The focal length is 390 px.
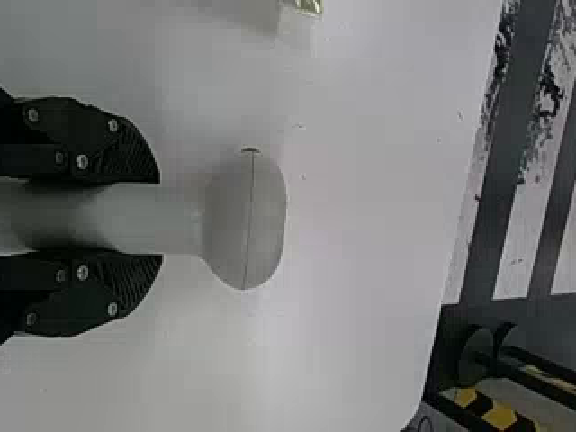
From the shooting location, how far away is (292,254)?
282mm

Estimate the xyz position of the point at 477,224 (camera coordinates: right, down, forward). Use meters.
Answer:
(0.901, 0.038, 1.862)

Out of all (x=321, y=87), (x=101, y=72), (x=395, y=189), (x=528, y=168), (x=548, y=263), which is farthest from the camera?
(x=548, y=263)

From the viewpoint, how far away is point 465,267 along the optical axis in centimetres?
186.2

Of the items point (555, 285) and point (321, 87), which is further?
point (555, 285)

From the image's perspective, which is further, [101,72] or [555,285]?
[555,285]

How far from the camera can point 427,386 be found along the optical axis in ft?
6.075

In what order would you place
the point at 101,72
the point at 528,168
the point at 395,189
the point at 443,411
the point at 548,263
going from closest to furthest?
the point at 101,72
the point at 395,189
the point at 443,411
the point at 528,168
the point at 548,263

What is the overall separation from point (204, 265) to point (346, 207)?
121 mm

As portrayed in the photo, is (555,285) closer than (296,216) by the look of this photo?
No

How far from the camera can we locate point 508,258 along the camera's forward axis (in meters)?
2.093

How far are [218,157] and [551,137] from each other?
2.463 m

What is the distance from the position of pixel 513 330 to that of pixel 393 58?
95.64 inches

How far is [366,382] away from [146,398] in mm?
200

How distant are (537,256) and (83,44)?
265.8cm

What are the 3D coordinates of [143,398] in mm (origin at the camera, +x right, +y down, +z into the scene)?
(-89, 112, 238)

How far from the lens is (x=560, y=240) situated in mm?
2466

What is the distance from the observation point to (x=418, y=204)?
355 mm

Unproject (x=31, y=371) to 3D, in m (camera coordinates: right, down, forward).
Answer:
(-0.133, 0.081, 0.200)

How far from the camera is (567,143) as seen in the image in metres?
2.287

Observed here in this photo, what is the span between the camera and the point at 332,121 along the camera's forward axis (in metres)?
0.283

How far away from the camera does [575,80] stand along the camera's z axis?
7.219 ft

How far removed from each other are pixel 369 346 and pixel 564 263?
9.223 feet
